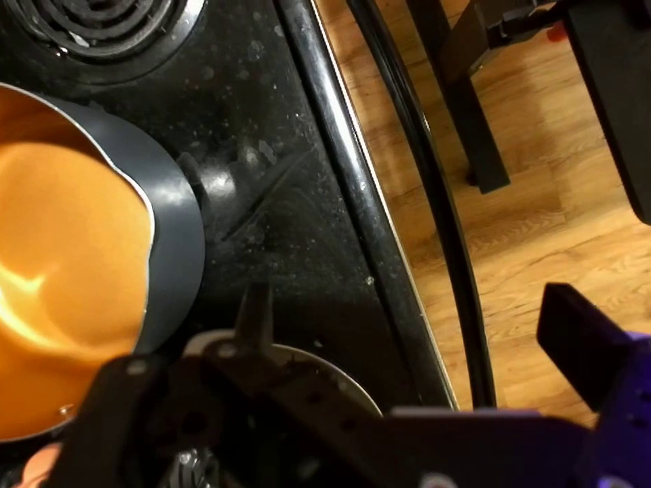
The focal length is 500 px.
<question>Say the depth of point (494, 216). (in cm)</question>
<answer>129.0 cm</answer>
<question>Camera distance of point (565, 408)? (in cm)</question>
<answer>137.2 cm</answer>
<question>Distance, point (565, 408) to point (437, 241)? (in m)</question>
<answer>0.586 m</answer>
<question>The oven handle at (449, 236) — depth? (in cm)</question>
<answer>47.1 cm</answer>
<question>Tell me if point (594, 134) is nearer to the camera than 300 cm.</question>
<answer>yes</answer>
